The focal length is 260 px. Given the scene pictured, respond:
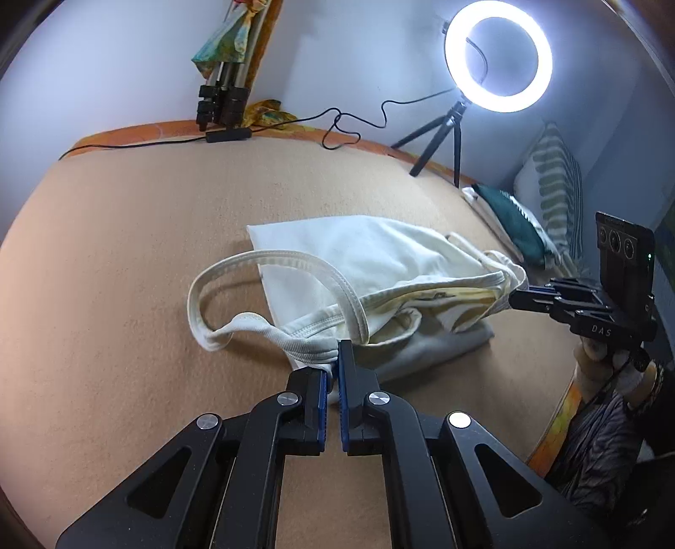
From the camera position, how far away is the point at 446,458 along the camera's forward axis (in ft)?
0.182

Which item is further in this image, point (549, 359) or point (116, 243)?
point (549, 359)

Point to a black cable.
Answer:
[337, 117]

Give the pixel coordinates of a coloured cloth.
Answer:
(223,46)

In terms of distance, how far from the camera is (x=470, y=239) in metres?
0.351

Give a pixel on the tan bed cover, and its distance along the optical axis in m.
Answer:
(127, 254), 0.155 m

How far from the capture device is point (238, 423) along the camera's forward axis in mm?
69

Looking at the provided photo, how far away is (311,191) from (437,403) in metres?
0.242

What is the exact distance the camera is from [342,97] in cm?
37.0

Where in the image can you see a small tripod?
[446, 131]

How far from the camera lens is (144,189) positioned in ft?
0.649

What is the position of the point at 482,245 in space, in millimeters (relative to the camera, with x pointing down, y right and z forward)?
(-56, 236, 357)

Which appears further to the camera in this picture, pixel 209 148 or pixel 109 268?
pixel 209 148

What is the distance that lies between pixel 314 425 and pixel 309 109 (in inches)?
18.02

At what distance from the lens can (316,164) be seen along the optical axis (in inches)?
12.69

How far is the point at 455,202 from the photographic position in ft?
1.378

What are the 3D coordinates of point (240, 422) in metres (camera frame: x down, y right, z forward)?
(0.045, -0.029, 0.070)

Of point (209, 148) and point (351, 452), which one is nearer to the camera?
point (351, 452)

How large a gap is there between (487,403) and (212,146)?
0.423m

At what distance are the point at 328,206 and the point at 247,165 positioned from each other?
114 mm

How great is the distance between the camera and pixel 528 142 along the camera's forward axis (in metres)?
0.545
